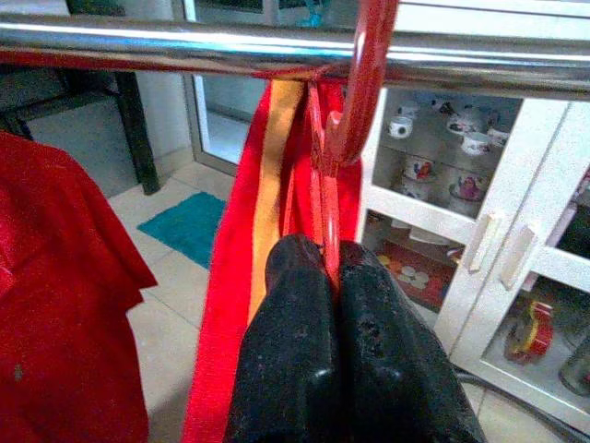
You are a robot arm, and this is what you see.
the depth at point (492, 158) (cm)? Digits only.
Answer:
67.1
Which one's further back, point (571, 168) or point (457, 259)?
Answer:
point (457, 259)
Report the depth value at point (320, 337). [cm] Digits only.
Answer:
6.1
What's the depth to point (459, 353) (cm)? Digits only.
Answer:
81.2
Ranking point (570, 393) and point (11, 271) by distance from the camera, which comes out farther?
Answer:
point (570, 393)
